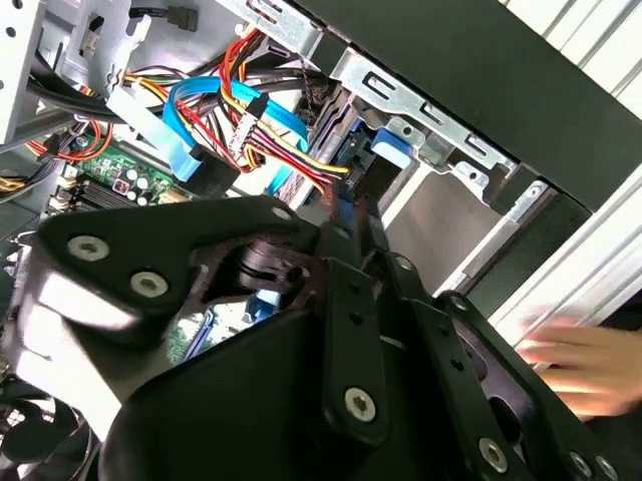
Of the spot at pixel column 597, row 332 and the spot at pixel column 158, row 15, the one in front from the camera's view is the spot at pixel column 158, row 15.
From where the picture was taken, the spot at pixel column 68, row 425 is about 34 cm away.
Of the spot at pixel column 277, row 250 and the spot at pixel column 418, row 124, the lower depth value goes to the spot at pixel column 277, row 250.
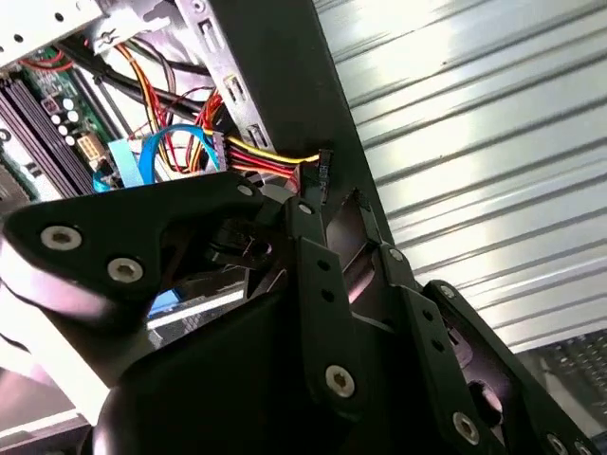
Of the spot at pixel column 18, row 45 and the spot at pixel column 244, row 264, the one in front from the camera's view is the spot at pixel column 244, row 264.
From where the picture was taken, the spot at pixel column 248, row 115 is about 16 cm away.
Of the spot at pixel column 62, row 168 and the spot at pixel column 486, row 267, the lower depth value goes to the spot at pixel column 62, row 168.
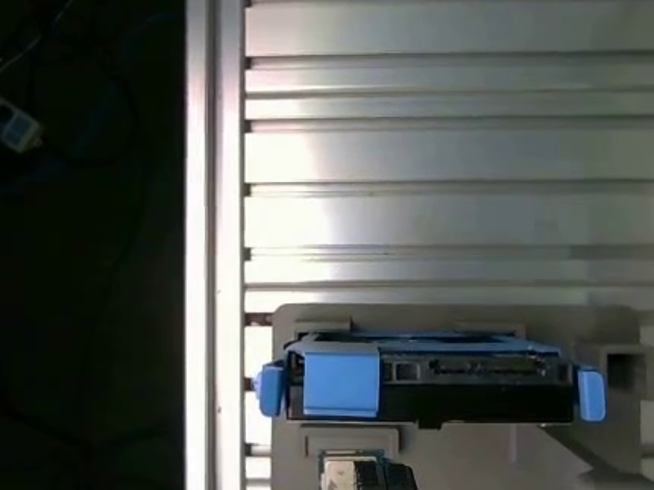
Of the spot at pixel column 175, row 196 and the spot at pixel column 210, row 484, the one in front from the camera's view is the spot at pixel column 210, row 484.
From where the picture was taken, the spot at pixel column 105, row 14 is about 125 cm away.
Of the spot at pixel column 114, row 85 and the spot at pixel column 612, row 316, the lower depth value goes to the spot at pixel column 612, row 316.
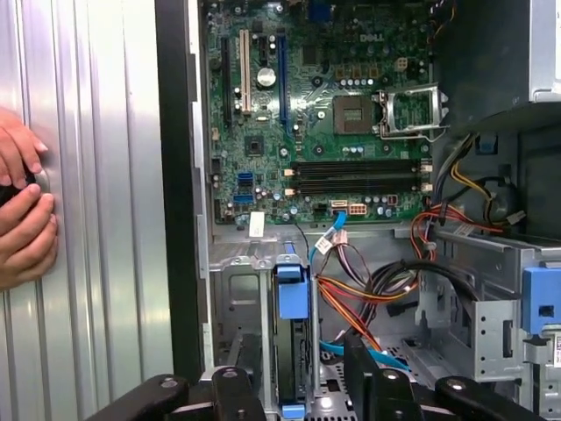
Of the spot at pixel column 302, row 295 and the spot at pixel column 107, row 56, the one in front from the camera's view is the spot at pixel column 302, row 295.
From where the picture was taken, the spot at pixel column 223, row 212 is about 39 cm away.
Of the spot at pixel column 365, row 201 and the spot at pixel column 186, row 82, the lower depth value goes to the spot at pixel column 186, row 82.
